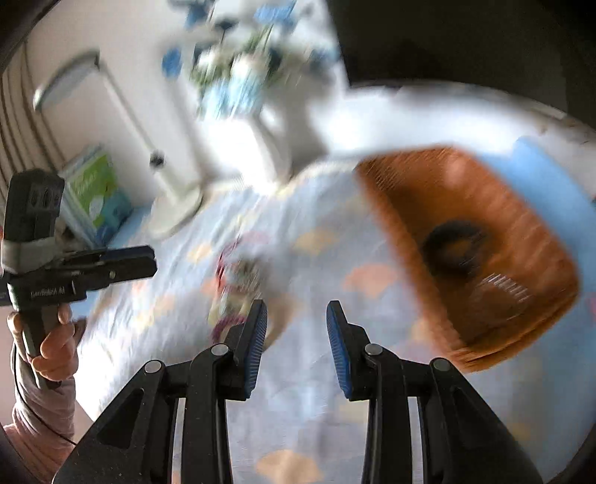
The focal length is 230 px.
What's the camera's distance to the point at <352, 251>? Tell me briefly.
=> The depth is 28.3 cm.
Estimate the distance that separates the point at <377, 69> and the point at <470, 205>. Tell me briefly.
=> My estimate is 23.6 cm.
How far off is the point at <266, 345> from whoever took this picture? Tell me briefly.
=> 22.7 cm.
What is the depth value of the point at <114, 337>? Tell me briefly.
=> 27.9 cm, roughly.
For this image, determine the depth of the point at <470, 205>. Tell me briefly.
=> 26.0 cm.
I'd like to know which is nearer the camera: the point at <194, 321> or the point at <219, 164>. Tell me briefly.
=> The point at <194, 321> is the nearer one.
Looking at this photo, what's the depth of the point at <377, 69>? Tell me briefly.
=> Roughly 23.3 cm from the viewpoint.
